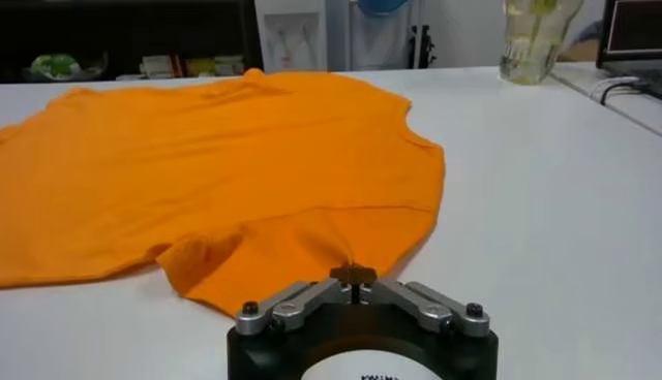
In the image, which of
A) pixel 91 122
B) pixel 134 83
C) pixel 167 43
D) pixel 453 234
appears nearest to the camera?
pixel 453 234

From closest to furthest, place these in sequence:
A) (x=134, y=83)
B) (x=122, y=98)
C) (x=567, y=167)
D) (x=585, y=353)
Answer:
(x=585, y=353)
(x=567, y=167)
(x=122, y=98)
(x=134, y=83)

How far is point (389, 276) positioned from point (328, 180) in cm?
12.8

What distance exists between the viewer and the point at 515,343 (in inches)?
7.47

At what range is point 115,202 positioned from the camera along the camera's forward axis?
0.311 meters

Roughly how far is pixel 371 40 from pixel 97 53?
151.4cm

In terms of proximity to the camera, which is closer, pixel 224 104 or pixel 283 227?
pixel 283 227

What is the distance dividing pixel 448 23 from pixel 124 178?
76.17 inches

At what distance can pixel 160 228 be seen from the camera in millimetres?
277

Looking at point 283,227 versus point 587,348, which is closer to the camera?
point 587,348

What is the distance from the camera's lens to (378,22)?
183.3cm

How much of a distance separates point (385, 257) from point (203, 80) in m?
0.535

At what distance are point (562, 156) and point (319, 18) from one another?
53.59 inches

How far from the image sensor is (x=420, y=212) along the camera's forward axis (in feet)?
0.934

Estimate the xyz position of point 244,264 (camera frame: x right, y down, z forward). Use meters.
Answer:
(-0.065, 0.053, 0.242)

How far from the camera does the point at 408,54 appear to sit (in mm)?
1914

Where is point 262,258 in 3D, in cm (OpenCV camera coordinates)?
(-5.3, 4.9, 24.6)

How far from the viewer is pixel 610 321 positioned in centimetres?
19.9

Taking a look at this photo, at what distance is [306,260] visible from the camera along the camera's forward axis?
244 millimetres

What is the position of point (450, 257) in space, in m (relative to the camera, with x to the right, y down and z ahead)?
(0.084, 0.048, 0.245)

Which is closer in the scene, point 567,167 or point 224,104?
point 567,167

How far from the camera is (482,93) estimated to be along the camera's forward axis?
517 millimetres

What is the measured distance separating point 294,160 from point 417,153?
13.3 cm
